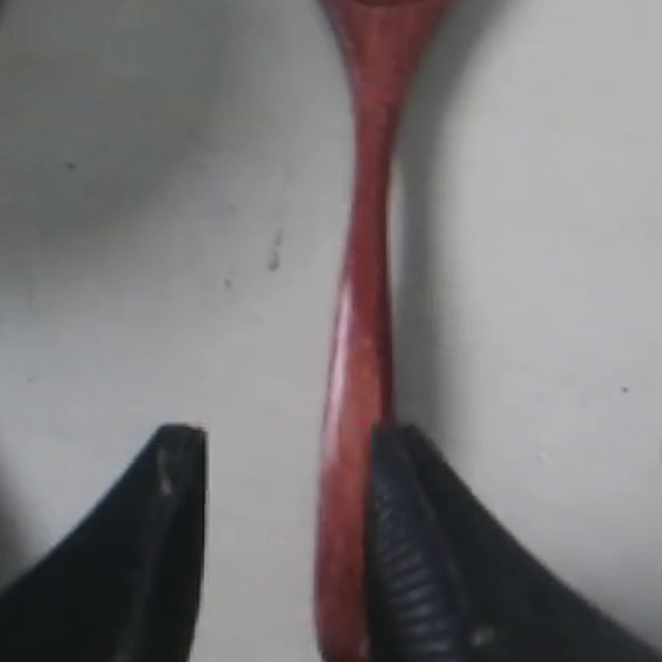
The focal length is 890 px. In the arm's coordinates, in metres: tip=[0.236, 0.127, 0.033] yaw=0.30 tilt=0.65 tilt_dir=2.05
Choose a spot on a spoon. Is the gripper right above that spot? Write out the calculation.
Spoon: at (364, 304)
Where the gripper would land: (317, 492)
Gap right in the picture ≈ 0.008 m
Gap up in the picture ≈ 0.034 m
Picture right, in the arm's axes = (cos(yaw), sin(yaw)) = (cos(0.30), sin(0.30)) = (0.955, 0.296)
Picture up, in the arm's axes = (-sin(yaw), cos(yaw)) = (-0.296, 0.955)
Move = gap right × picture right + gap up × picture up = 0.008 × (0.955, 0.296) + 0.034 × (-0.296, 0.955) = (-0.002, 0.035) m
New position = tip + move = (0.236, 0.127) + (-0.002, 0.035) = (0.234, 0.162) m
Length of the move = √((-0.002)² + 0.035²) = 0.035 m
Lined up (within 0.02 m)? 0.035 ≥ 0.02, so no
